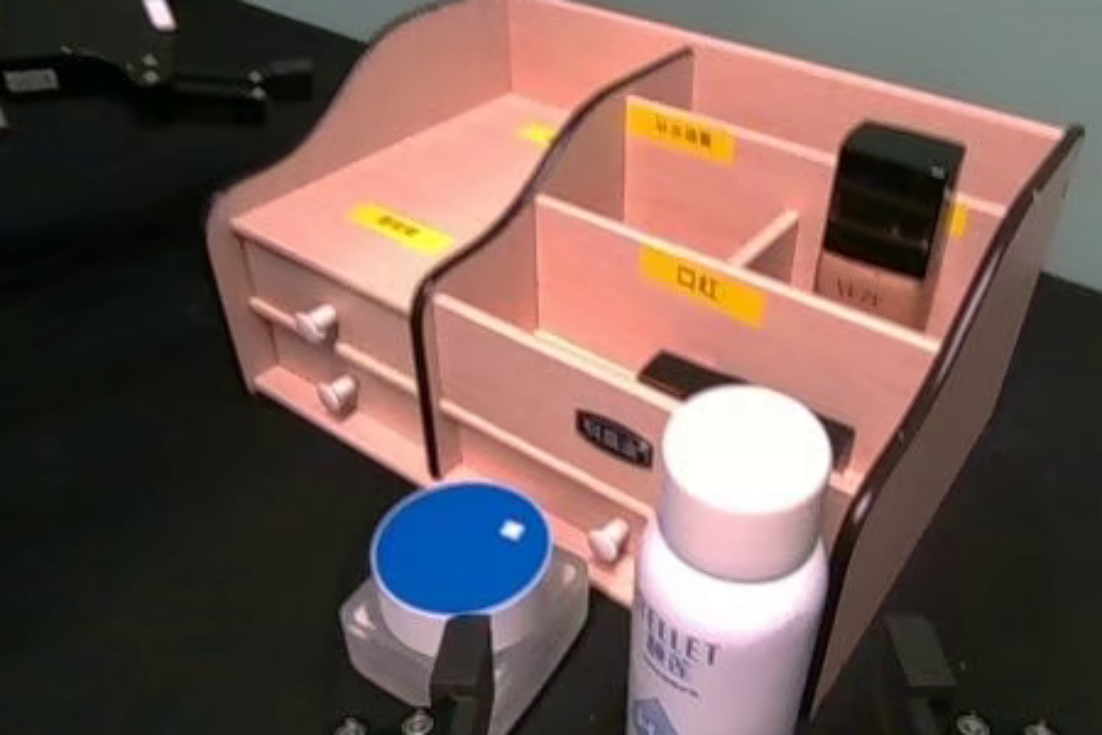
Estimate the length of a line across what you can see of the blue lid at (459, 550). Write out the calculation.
Physical size ≈ 5.3 cm
Endpoints: (371, 550), (549, 550)
Size in pixels = 549 − 371 = 178 px
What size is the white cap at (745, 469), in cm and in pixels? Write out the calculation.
Physical size ≈ 4.0 cm
Endpoints: (741, 579), (749, 388)
Size in pixels = √((749 − 741)² + (579 − 388)²) = 191 px
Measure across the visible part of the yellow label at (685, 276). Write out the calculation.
Physical size ≈ 4.9 cm
Endpoints: (639, 255), (762, 311)
Size in pixels = √((762 − 639)² + (311 − 255)²) = 135 px
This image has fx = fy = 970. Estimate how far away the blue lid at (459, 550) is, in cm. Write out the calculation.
Distance from the camera = focal length × physical size / size in pixels = 970 × 5.3 / 178 = 28.9 cm
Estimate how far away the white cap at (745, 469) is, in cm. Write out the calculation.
Distance from the camera = focal length × physical size / size in pixels = 970 × 4.0 / 191 = 20.3 cm
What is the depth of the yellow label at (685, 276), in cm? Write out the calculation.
Distance from the camera = focal length × physical size / size in pixels = 970 × 4.9 / 135 = 35.2 cm
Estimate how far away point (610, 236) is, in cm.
34.7
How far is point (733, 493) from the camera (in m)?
0.187
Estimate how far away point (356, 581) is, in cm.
34.3
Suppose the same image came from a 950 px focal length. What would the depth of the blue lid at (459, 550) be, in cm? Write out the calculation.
Distance from the camera = focal length × physical size / size in pixels = 950 × 5.3 / 178 = 28.3 cm
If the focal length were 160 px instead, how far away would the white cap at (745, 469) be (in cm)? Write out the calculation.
Distance from the camera = focal length × physical size / size in pixels = 160 × 4.0 / 191 = 3.4 cm
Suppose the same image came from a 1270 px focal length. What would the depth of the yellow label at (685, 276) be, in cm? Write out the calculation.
Distance from the camera = focal length × physical size / size in pixels = 1270 × 4.9 / 135 = 46.1 cm
